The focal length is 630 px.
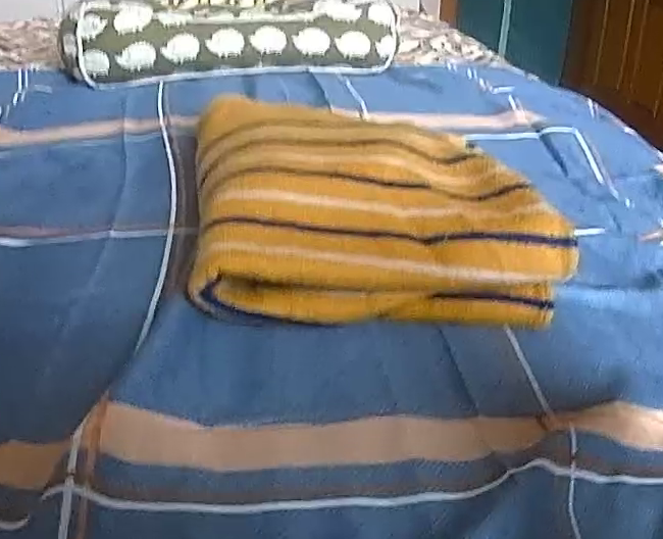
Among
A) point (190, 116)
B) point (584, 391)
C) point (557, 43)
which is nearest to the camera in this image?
point (584, 391)

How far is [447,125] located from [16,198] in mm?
413

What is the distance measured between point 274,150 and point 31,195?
0.194 m

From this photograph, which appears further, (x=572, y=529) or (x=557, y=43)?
(x=557, y=43)

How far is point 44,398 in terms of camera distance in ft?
0.830

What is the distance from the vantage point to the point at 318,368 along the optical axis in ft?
0.951

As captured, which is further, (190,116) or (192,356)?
(190,116)

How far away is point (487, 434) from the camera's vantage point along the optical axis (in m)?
0.266

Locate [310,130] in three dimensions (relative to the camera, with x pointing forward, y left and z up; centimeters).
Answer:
(40.7, 1.0, 9.1)

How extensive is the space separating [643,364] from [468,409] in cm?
13.7

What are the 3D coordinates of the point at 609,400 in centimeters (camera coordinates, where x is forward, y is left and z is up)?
(30.4, -14.9, -5.7)

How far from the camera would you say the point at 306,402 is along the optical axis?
0.877 ft

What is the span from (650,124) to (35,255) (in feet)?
9.294

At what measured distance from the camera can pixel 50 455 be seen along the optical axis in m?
0.223

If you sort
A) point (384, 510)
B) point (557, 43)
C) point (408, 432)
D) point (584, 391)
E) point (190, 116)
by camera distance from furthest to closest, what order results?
1. point (557, 43)
2. point (190, 116)
3. point (584, 391)
4. point (408, 432)
5. point (384, 510)

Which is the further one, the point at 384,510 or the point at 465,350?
the point at 465,350

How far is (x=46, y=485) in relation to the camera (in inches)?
8.08

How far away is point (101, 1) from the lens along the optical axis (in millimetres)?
672

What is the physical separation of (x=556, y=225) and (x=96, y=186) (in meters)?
0.320

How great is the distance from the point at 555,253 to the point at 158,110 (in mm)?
433

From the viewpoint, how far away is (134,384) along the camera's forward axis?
25.3 centimetres

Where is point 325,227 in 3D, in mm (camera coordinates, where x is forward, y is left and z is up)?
(320, 2, 21)

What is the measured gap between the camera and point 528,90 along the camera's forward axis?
2.680 feet
